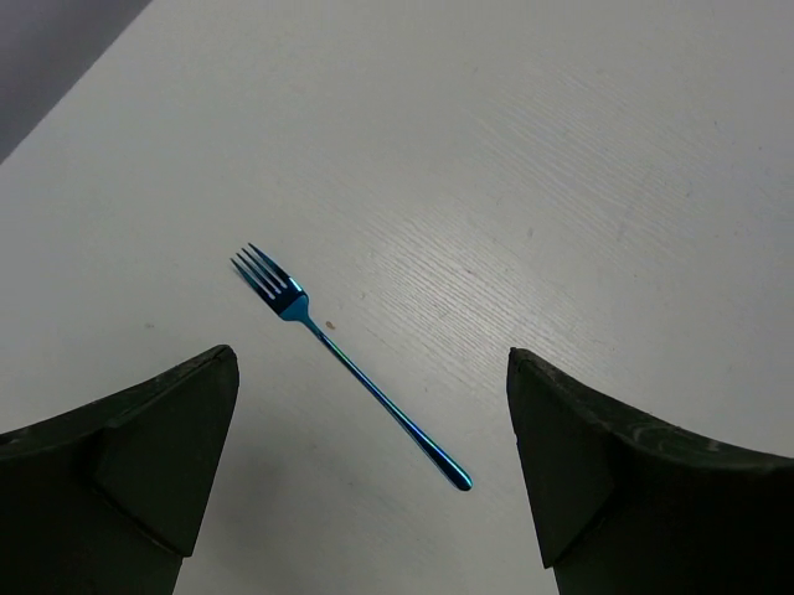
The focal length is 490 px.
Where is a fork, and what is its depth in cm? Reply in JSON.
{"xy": [274, 285], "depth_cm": 32.9}
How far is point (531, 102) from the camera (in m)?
0.350
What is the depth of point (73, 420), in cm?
8.7
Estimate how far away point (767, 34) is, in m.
0.362
